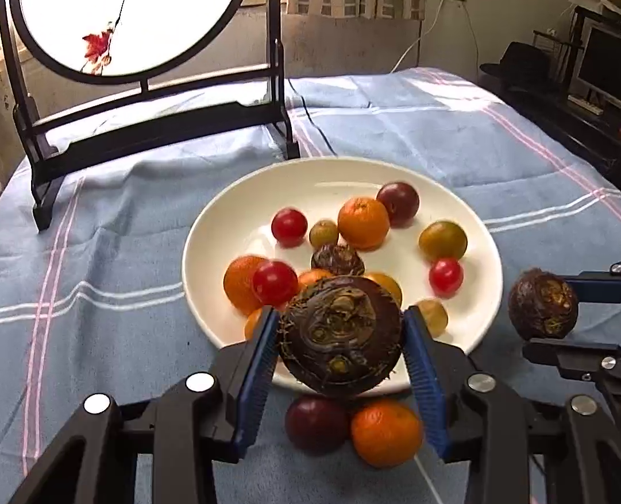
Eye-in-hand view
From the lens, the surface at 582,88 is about 109 centimetres away.
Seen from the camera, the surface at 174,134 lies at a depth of 41 centimetres.
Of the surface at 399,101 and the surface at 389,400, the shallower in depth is the surface at 389,400.
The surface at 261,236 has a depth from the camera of 32 centimetres.
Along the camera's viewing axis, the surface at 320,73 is 109 centimetres out.
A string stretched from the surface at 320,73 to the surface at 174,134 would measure 84 centimetres.
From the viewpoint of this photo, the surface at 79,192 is 38 centimetres away.
